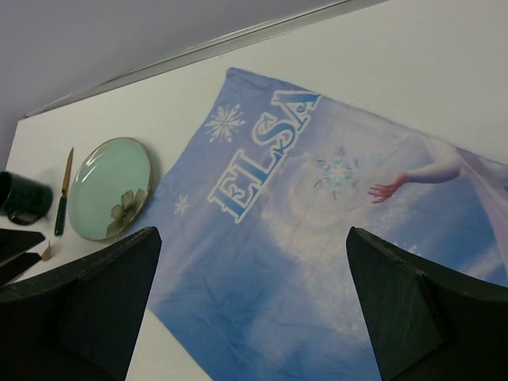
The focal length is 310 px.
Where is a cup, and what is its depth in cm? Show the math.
Position in the image: (25, 198)
Endpoints: (14, 222), (28, 179)
Span in pixels = √((28 − 14)² + (222 − 179)²) = 45 px
Physical span ≈ 8.7 cm
Depth = focal length × physical span / span in pixels = 310 × 8.7 / 45 = 59.9 cm
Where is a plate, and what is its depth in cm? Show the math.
Position in the image: (109, 190)
Endpoints: (90, 239), (131, 138)
Span in pixels = √((131 − 90)² + (239 − 138)²) = 109 px
Physical span ≈ 20.1 cm
Depth = focal length × physical span / span in pixels = 310 × 20.1 / 109 = 57.2 cm
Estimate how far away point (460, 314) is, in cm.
6.6
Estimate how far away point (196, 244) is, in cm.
46.9
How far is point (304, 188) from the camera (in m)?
0.425
